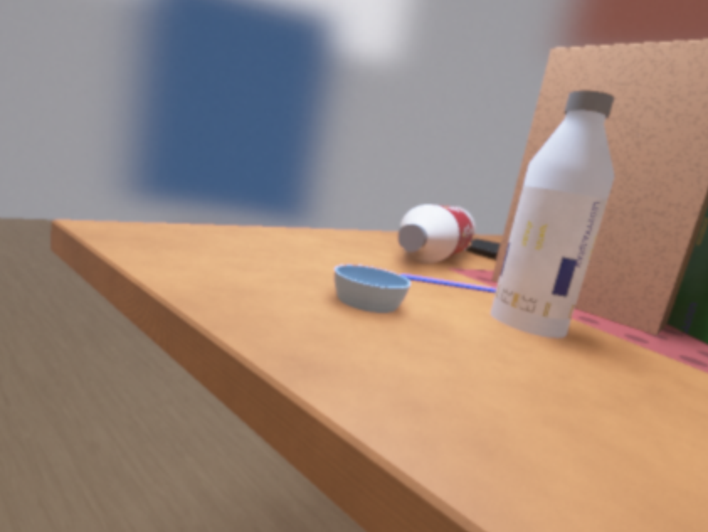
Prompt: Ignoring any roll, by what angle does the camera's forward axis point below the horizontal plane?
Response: roughly 12°

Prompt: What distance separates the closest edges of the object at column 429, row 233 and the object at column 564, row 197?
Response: roughly 107 mm

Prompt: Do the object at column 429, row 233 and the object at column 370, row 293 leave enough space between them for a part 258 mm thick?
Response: no

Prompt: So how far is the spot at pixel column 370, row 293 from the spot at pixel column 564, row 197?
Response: roughly 149 mm

